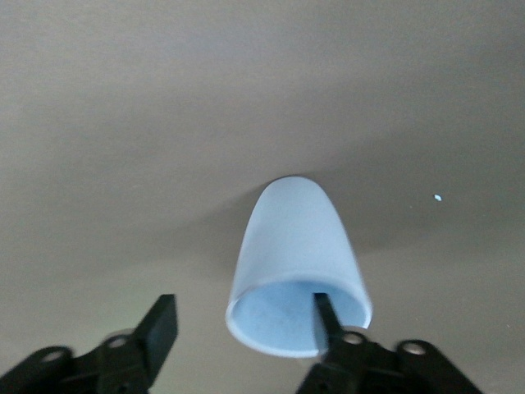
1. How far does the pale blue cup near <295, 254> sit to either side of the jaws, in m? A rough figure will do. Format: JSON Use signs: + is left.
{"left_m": -0.03}
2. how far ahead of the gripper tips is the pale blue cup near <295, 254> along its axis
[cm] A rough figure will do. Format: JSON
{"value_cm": 1}
